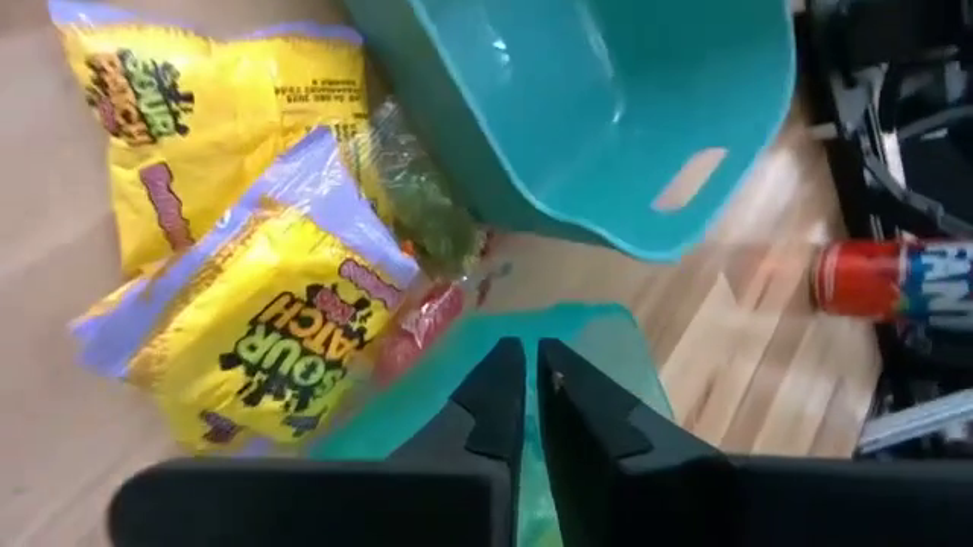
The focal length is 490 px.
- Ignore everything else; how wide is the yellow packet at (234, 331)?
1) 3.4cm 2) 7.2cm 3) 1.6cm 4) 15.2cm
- 2
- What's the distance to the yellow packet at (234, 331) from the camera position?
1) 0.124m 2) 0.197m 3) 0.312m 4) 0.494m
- 1
